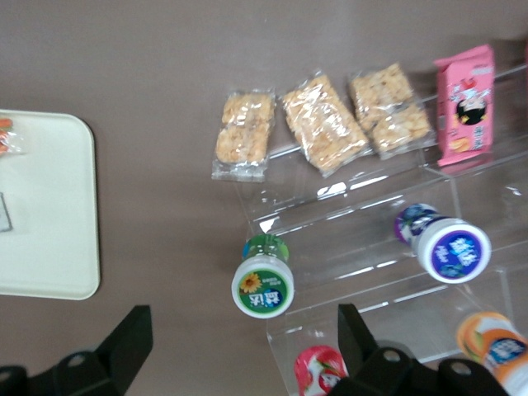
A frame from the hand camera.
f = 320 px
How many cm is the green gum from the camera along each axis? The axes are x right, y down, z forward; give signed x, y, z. (-0.2, 6.8, 27.6)
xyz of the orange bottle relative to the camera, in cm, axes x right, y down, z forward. (18.8, 12.5, 26.1)
